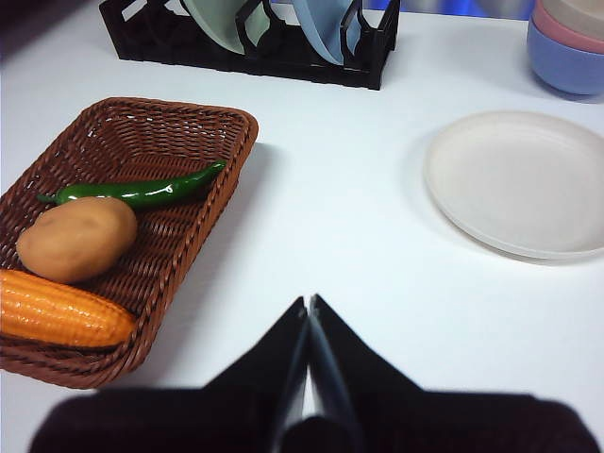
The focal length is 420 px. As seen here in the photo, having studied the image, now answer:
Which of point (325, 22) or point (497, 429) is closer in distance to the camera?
point (497, 429)

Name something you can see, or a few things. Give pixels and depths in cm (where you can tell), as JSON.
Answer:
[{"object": "corn", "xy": [61, 312], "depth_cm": 30.0}, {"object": "rack", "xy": [256, 42], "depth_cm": 61.3}, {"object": "basket", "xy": [203, 202]}, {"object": "potato", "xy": [76, 239], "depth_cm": 32.8}, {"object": "plate", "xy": [519, 180], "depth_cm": 44.0}, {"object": "cucumber", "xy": [142, 192], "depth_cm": 40.1}]

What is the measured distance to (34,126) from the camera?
0.552m

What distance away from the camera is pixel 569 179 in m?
0.435

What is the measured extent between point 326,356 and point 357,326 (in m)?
0.266

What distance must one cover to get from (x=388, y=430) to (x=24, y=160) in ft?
1.905

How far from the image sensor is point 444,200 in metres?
0.410

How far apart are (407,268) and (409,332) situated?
6.2cm

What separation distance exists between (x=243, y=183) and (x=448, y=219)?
21.9 centimetres

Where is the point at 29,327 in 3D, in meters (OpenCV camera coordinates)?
(-0.196, 0.072, 0.299)

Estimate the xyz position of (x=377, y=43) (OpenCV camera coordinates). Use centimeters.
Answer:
(8.4, -22.2, 52.3)

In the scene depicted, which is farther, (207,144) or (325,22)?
(325,22)

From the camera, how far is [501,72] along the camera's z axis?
0.578m

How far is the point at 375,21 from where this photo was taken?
2.284 feet

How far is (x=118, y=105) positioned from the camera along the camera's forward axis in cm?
45.4

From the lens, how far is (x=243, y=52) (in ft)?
1.945

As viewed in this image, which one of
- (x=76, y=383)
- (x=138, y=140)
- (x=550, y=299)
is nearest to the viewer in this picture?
(x=76, y=383)

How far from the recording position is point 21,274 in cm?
32.2
